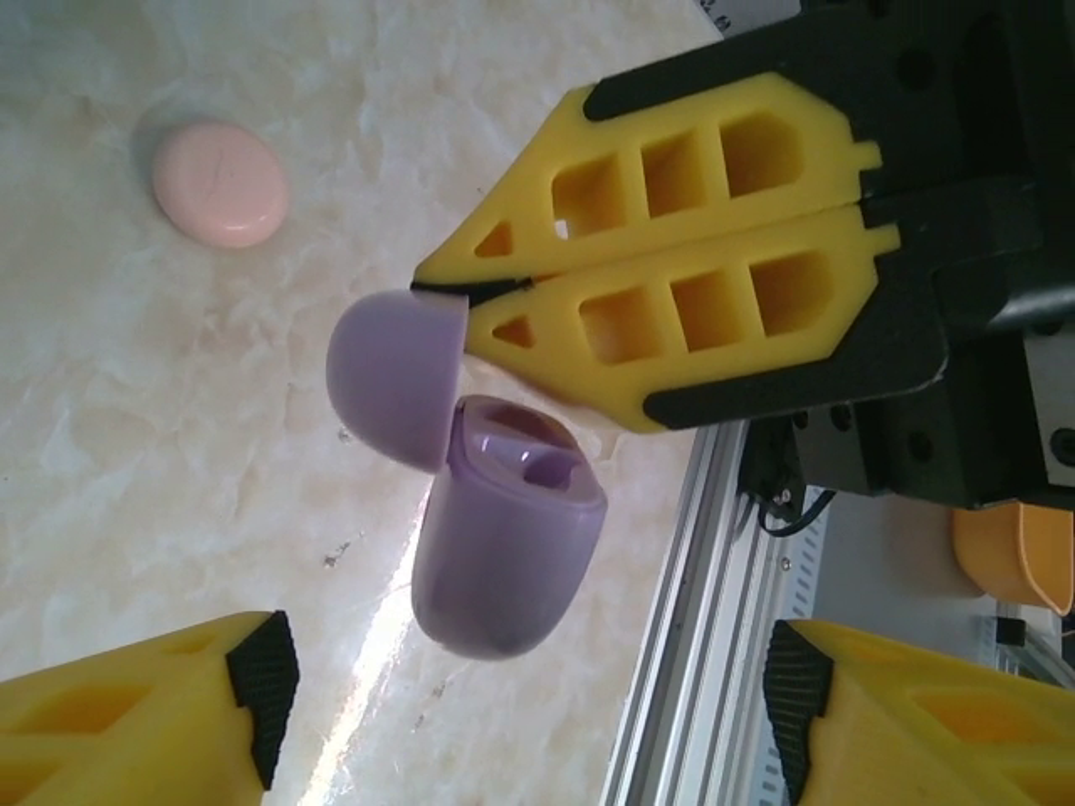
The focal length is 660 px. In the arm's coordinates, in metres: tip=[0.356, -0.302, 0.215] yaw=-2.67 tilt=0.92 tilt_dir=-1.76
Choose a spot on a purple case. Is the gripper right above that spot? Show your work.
Purple case: at (506, 544)
Going straight down, the gripper lands at: (198, 589)
Gap right in the picture ≈ -0.014 m (measured in the arm's xy plane; from this camera angle, the point appears right of the landing spot)
Gap up in the picture ≈ 0.014 m
Picture right, in the arm's axes = (cos(yaw), sin(yaw)) = (cos(-2.67), sin(-2.67)) = (-0.891, -0.454)
Picture up, in the arm's axes = (-sin(yaw), cos(yaw)) = (0.454, -0.891)
Move = gap right × picture right + gap up × picture up = -0.014 × (-0.891, -0.454) + 0.014 × (0.454, -0.891) = (0.019, -0.006) m
New position = tip + move = (0.356, -0.302) + (0.019, -0.006) = (0.375, -0.308) m
Distance to move = √(0.019² + (-0.006)²) = 0.01992 m
Lined up (within 0.02 m)? 0.01992 < 0.02, so yes
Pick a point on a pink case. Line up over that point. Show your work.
Pink case: at (220, 183)
Going straight down, the gripper lands at: (198, 589)
Gap right in the picture ≈ -0.013 m (measured in the arm's xy plane; from this camera angle, the point appears right of the landing spot)
Gap up in the picture ≈ 0.150 m
Picture right, in the arm's axes = (cos(yaw), sin(yaw)) = (cos(-2.67), sin(-2.67)) = (-0.891, -0.454)
Picture up, in the arm's axes = (-sin(yaw), cos(yaw)) = (0.454, -0.891)
Move = gap right × picture right + gap up × picture up = -0.013 × (-0.891, -0.454) + 0.150 × (0.454, -0.891) = (0.080, -0.128) m
New position = tip + move = (0.356, -0.302) + (0.080, -0.128) = (0.436, -0.430) m
Distance to move = √(0.080² + (-0.128)²) = 0.151 m
Lined up to begin with (within 0.02 m)? 0.151 ≥ 0.02, so no
